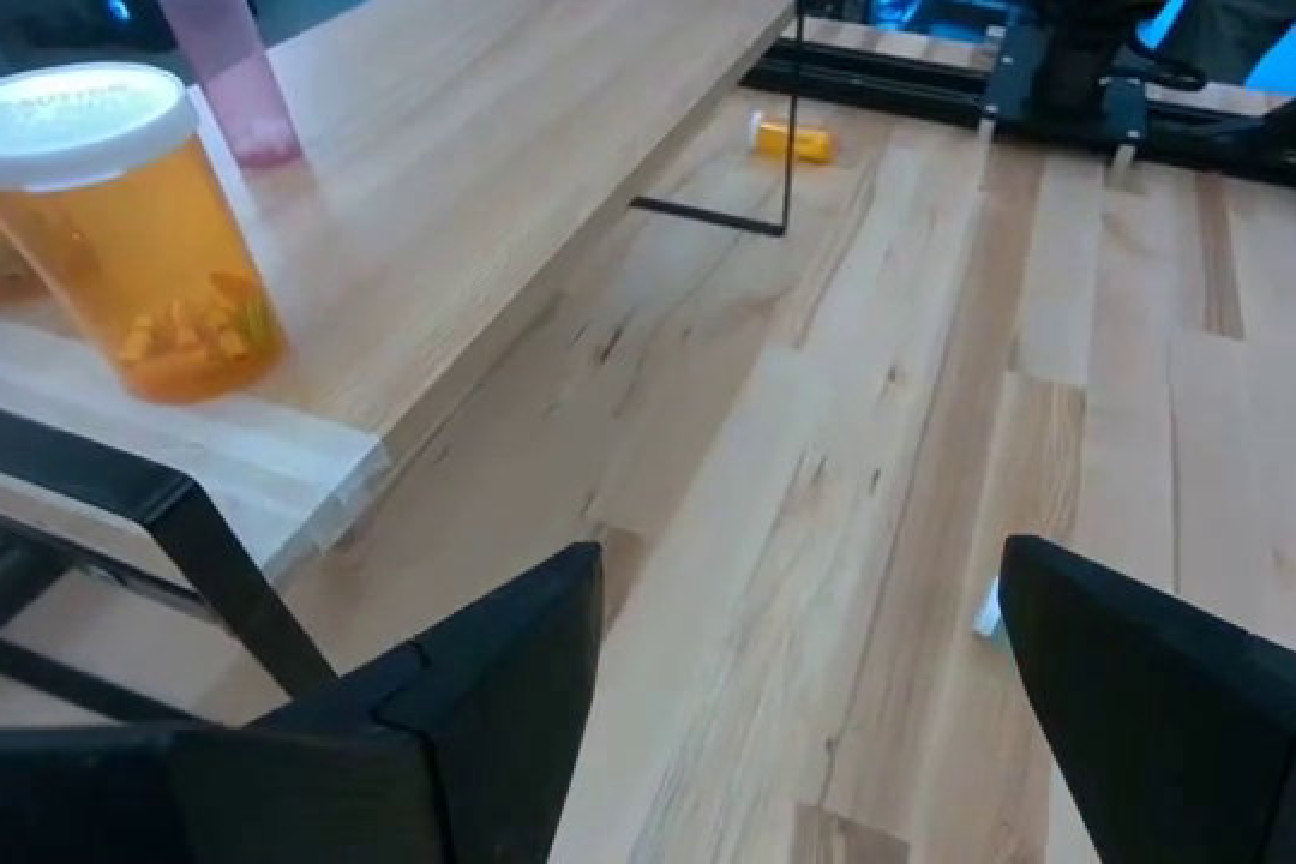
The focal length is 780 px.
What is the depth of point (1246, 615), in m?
0.330
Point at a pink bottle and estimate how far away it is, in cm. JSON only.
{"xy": [238, 82], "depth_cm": 25.3}
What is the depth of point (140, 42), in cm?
253.4
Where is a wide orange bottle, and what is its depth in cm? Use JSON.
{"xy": [80, 152], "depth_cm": 14.4}
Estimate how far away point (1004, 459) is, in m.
0.387
